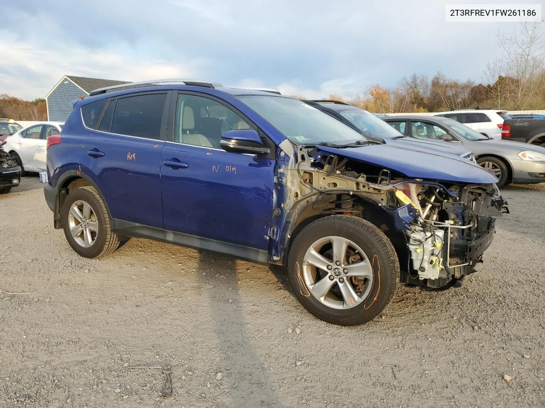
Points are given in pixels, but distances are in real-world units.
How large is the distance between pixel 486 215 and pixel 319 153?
1.39m

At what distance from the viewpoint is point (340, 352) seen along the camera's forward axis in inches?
111

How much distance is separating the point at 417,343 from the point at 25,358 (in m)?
2.71

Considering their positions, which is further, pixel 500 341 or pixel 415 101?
pixel 415 101

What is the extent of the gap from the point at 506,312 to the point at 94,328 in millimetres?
3286

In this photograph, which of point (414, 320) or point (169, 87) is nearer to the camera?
point (414, 320)

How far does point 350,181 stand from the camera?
311cm

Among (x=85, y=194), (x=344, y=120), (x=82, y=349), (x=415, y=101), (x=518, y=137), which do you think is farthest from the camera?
(x=415, y=101)

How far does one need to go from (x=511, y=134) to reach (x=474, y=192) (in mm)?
9543

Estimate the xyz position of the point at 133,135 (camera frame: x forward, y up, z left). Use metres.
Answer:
(4.14, 0.69, 1.40)

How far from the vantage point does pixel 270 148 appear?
3299 millimetres

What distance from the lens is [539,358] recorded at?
8.87 ft

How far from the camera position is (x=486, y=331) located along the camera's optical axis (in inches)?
121

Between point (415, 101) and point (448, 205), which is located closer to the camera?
point (448, 205)

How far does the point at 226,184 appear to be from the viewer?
3447mm

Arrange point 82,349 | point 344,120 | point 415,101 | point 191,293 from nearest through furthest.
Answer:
point 82,349 → point 191,293 → point 344,120 → point 415,101

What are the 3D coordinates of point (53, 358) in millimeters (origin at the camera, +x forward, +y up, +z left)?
(2768, -1046, 1477)

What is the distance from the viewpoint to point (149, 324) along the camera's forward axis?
3.21 metres

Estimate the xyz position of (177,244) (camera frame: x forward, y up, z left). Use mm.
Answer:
(3947, -387, 915)

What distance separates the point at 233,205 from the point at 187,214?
1.77ft

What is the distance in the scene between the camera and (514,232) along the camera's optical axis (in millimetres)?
5543

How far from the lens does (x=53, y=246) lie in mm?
5219

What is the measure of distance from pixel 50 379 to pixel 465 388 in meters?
2.52
